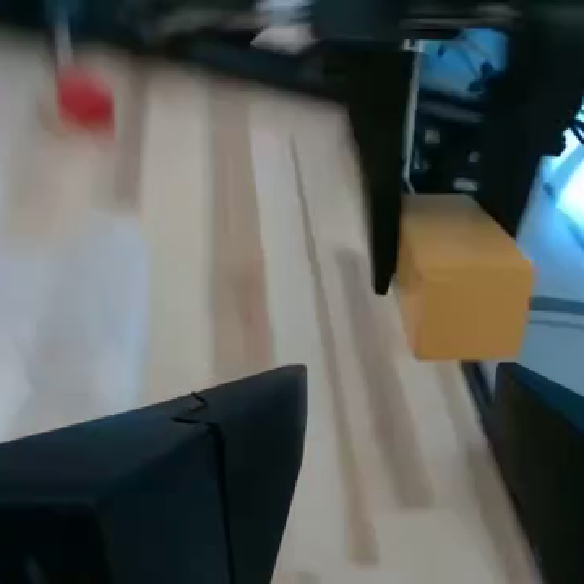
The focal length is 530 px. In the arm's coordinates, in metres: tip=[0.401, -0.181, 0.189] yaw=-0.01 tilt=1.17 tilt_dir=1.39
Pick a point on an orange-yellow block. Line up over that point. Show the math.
Orange-yellow block: at (464, 266)
Going straight down, the gripper lands: below the image
Gap right in the image ≈ 0.018 m
Gap up in the image ≈ 0.037 m
Image right, in the arm's axes = (cos(yaw), sin(yaw)) = (cos(-0.01), sin(-0.01)) = (1.000, -0.010)
Image up, in the arm's axes = (-sin(yaw), cos(yaw)) = (0.010, 1.000)
Move = gap right × image right + gap up × image up = 0.018 × (1.000, -0.010) + 0.037 × (0.010, 1.000) = (0.018, 0.037) m
New position = tip + move = (0.401, -0.181) + (0.018, 0.037) = (0.419, -0.144) m
Length of the move = √(0.018² + 0.037²) = 0.041 m
Lined up before moving (within 0.02 m)? 0.041 ≥ 0.02, so no
